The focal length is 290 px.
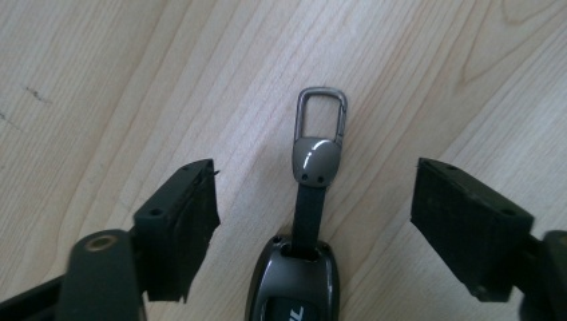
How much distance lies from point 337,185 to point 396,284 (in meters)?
0.055

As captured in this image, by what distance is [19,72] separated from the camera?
146 millimetres

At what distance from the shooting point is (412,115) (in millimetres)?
125

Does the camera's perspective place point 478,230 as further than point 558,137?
No

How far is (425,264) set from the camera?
13.2cm

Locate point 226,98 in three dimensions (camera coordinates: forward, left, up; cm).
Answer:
(13.4, 2.6, 2.9)

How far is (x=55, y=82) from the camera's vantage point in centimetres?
14.4

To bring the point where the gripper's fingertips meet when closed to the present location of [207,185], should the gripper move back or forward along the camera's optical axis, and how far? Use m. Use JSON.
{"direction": "back", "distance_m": 0.024}

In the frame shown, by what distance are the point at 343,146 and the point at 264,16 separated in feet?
0.221

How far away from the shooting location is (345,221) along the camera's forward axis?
135 mm

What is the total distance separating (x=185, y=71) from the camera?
0.135 metres

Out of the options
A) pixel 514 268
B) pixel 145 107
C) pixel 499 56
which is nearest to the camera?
pixel 514 268

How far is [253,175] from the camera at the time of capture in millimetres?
138

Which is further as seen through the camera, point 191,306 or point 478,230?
point 191,306

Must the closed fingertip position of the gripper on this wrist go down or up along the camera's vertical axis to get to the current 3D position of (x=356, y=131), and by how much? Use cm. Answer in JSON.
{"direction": "up", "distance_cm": 1.9}

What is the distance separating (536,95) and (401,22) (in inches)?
2.48

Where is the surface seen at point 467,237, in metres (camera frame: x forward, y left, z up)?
(0.073, -0.047, -0.020)

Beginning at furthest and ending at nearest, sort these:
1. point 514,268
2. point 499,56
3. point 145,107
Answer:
point 145,107 > point 499,56 > point 514,268

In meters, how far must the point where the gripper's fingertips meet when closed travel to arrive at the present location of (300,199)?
0.017

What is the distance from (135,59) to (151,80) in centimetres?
1.3

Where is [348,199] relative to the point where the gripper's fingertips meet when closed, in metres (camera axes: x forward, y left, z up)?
(0.021, -0.020, -0.012)

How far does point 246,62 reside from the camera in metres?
0.131

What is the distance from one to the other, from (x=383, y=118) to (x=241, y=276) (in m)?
0.102

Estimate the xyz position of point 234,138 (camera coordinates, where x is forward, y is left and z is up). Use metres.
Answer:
(0.136, 0.022, 0.010)

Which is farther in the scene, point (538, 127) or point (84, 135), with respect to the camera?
point (84, 135)

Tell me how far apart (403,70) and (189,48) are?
9.6 centimetres

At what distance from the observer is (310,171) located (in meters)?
0.121
